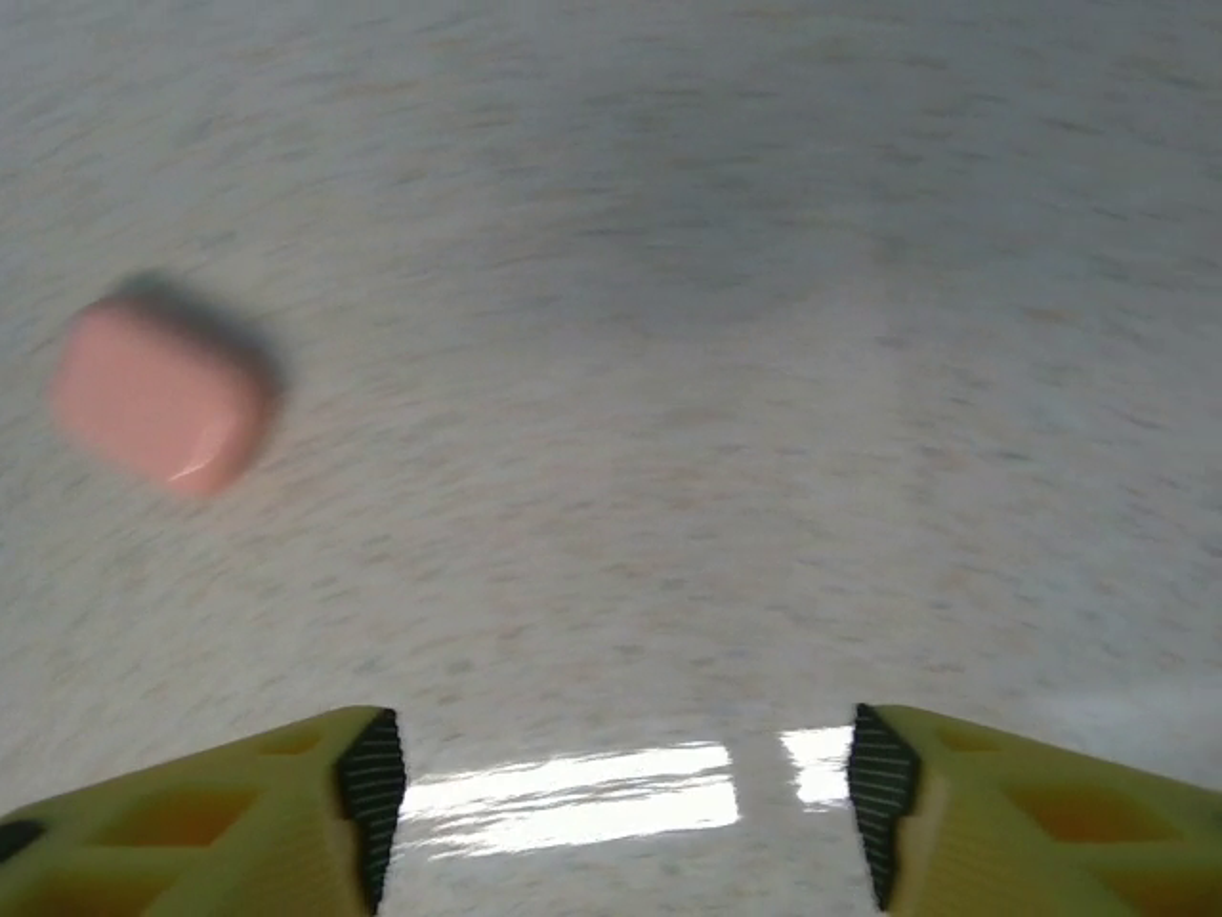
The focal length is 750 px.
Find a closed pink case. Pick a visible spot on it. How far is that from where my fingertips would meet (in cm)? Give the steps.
Where the fingertips would meet: pixel (624, 744), depth ≈ 9.3 cm
Closed pink case: pixel (157, 392), depth ≈ 20.1 cm
Forward = object depth − fingertip depth = 20.1 − 9.3 = 10.8 cm
Right of the fingertips ≈ -12.5 cm
Down from the fingertips ≈ -5.5 cm
Total distance = √(forward² + right² + down²) = √(10.8² + (-12.5)² + (-5.5)²) = 17.4 cm
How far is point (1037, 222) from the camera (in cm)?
19.8
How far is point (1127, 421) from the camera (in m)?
0.199
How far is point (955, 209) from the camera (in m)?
0.200
